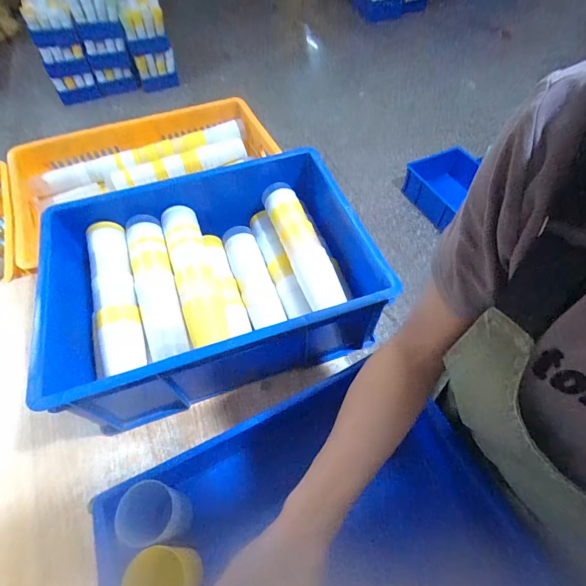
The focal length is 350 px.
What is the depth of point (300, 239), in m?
0.587
